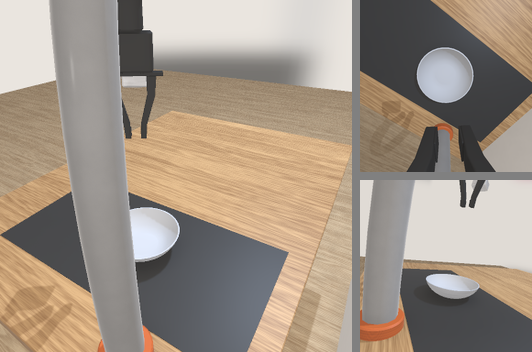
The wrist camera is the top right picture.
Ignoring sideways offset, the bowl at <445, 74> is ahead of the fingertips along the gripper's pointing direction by 0.27 m.
